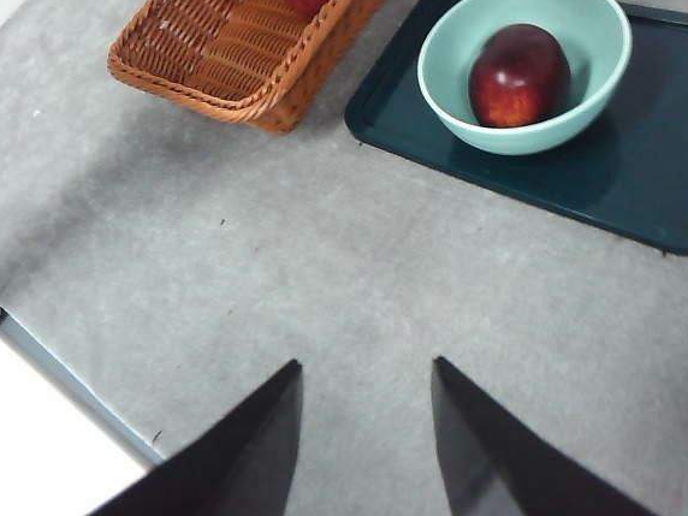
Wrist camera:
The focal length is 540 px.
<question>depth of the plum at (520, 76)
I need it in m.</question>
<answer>Looks like 0.308 m.</answer>
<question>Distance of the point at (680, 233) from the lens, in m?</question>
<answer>0.291 m.</answer>
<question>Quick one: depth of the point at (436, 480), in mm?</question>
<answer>291 mm from the camera.</answer>
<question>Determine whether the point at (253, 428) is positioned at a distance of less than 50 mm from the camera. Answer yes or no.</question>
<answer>no</answer>
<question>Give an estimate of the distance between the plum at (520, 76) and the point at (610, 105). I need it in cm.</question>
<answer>approx 7.8 cm</answer>
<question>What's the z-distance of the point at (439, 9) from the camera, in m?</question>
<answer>Looks like 0.429 m.</answer>
